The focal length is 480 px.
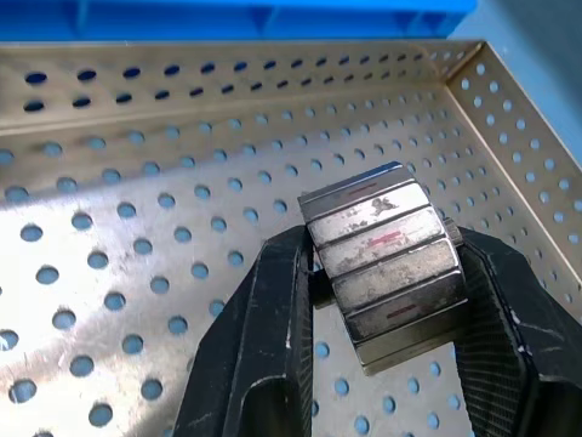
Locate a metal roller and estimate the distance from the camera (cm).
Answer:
(386, 256), 8.1 cm

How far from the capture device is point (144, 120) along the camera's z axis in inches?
7.48

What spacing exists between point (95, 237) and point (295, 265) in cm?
10.4

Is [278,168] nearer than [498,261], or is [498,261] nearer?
[498,261]

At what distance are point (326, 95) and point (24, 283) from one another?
0.163 meters

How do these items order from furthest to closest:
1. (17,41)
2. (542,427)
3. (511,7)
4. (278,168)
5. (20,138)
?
(511,7)
(278,168)
(20,138)
(17,41)
(542,427)

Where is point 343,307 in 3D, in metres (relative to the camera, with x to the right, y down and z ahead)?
(0.009, 0.015, 0.081)

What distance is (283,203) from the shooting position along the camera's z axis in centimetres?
20.2

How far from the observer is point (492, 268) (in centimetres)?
7.5

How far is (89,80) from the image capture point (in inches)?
6.31

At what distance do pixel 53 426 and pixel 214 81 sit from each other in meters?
0.129

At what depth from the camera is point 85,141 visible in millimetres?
175

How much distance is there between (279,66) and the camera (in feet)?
0.669

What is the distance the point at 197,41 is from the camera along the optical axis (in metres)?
0.167

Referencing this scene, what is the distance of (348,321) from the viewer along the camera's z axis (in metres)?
0.081

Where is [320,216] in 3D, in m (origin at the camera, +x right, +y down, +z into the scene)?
(0.006, 0.000, 0.087)

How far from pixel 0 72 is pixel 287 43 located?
10.0cm
